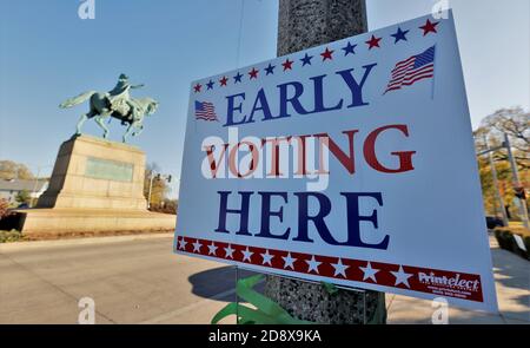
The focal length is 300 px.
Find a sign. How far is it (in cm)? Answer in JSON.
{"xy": [342, 168], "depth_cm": 54.5}
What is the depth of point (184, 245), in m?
0.60
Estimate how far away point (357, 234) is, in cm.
53.4
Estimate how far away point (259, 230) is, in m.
0.57
